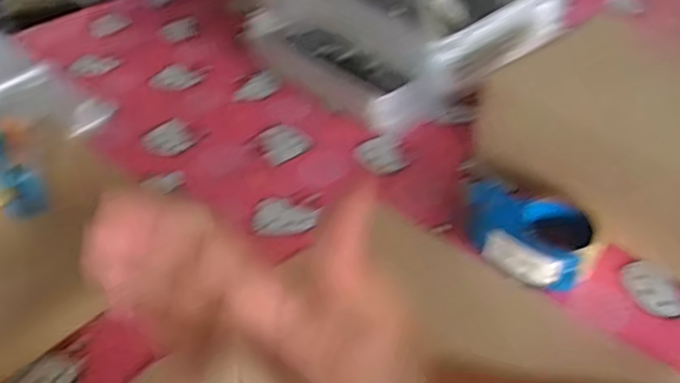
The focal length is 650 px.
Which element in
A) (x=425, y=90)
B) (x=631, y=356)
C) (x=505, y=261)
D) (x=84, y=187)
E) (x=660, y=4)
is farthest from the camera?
(x=660, y=4)

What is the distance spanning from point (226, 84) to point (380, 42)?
0.928 feet

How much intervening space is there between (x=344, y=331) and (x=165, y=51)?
38.37 inches

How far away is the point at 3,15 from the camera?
1436 mm

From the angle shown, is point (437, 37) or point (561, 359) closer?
point (561, 359)

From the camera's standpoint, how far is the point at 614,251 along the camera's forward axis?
74.8 centimetres

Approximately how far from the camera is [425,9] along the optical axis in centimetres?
86.4

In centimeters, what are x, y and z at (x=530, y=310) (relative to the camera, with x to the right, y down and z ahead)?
(19.9, 12.4, 67.6)

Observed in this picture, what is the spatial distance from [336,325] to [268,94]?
2.715 ft

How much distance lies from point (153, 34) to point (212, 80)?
0.591ft

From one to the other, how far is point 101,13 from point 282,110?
505mm

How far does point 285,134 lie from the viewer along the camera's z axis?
0.93 m

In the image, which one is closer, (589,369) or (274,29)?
(589,369)

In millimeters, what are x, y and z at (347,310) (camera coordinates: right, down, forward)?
(3, 42, 230)

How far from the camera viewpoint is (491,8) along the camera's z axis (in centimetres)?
93.3

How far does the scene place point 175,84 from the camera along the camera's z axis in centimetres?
105.2

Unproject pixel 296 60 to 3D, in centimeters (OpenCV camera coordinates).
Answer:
(-6.6, -19.9, 98.9)

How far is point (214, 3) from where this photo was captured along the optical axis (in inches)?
50.36

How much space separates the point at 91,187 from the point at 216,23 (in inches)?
19.54

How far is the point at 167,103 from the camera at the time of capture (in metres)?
1.02

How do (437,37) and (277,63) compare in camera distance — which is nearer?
(437,37)

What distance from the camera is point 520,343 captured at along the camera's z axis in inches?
26.36

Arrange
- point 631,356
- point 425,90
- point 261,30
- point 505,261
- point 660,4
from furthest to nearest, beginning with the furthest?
point 660,4
point 261,30
point 425,90
point 505,261
point 631,356
